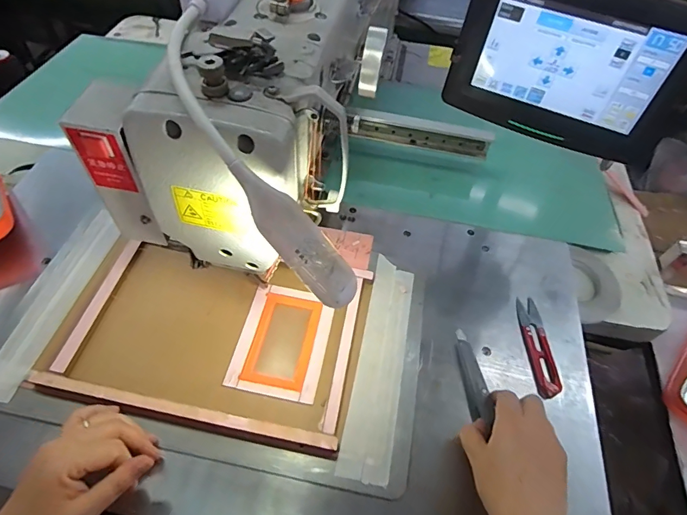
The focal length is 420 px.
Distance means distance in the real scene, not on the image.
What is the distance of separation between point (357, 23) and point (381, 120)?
16.1 cm

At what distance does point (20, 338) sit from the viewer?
44.2 cm

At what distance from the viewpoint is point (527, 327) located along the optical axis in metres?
0.485

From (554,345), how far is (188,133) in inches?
17.17

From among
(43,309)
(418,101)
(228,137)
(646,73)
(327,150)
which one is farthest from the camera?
(418,101)

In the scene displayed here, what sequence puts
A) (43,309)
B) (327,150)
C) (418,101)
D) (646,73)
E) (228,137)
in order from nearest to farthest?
(228,137)
(646,73)
(43,309)
(327,150)
(418,101)

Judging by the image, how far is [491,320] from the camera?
1.611 feet

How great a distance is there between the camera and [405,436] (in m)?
0.404

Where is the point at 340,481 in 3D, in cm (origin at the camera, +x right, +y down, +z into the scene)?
(-0.3, 20.1, 37.8)

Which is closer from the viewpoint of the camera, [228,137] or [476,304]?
[228,137]

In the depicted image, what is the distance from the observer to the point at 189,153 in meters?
0.282

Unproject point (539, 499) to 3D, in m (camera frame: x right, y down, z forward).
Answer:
(0.149, 0.184, 0.321)

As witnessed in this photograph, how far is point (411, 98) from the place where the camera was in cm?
77.5

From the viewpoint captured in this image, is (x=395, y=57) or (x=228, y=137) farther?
(x=395, y=57)

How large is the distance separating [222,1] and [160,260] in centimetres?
29.0

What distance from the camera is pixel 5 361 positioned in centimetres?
42.3

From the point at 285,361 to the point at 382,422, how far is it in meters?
0.116

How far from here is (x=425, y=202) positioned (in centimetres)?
63.7

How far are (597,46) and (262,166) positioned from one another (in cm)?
31.4

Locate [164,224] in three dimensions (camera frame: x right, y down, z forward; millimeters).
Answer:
(-145, -27, 342)

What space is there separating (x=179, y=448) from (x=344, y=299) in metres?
0.233

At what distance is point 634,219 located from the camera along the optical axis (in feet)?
2.507
